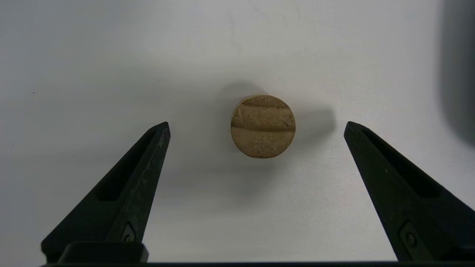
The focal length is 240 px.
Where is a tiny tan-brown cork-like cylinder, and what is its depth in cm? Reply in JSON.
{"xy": [262, 121], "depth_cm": 12.0}
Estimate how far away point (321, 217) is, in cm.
15.3
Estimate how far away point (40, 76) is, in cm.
13.7
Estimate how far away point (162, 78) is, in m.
0.138
